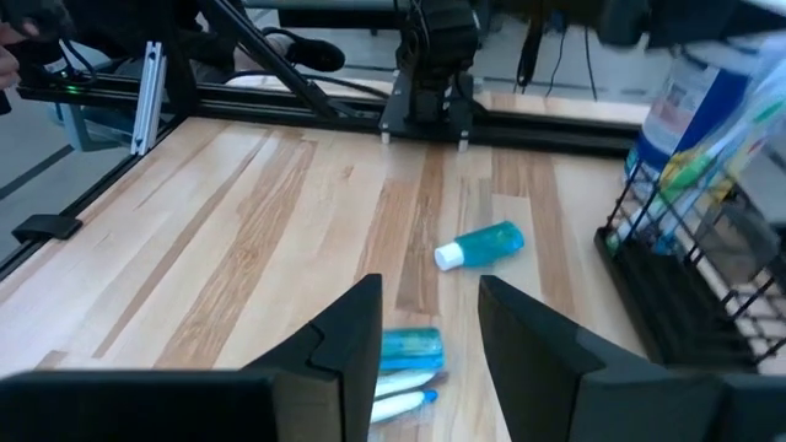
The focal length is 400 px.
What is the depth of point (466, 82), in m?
0.59
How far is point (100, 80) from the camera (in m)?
0.63
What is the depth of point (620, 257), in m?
0.38
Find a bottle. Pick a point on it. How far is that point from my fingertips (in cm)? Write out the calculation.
Where the fingertips would meet: at (431, 289), depth: about 10.9 cm
Bottle: at (479, 247), depth: about 38.7 cm
Ahead = object depth - fingertip depth = 38.7 - 10.9 = 27.8 cm
Right of the fingertips: about 7.4 cm
Down from the fingertips: about 0.6 cm
Distance = sqrt(ahead^2 + right^2 + down^2) = sqrt(27.8^2 + 7.4^2 + 0.6^2) = 28.8 cm
